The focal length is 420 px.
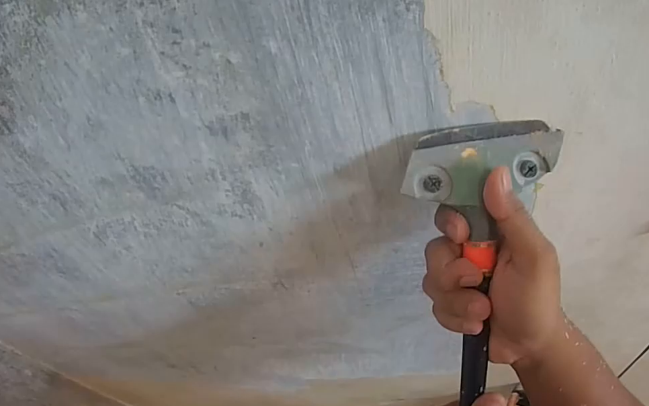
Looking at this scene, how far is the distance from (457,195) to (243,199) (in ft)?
0.50

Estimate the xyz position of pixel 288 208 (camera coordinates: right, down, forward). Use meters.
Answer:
(-0.027, 0.004, 0.309)

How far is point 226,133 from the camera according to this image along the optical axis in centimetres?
25.2

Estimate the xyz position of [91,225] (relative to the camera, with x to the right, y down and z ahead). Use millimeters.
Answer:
(-208, 11, 327)

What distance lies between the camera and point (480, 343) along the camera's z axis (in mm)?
249

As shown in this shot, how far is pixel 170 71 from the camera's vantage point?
215 millimetres

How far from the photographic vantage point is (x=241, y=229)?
0.33 metres

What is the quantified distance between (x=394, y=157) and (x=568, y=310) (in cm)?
35.4

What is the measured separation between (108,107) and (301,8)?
0.440 ft

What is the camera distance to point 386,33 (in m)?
0.20

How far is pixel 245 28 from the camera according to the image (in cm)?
19.7

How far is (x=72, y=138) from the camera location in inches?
9.80

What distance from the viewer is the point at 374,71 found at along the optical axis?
0.709 feet

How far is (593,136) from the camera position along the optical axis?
23.0 centimetres

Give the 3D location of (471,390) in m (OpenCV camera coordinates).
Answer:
(0.104, 0.130, 0.257)
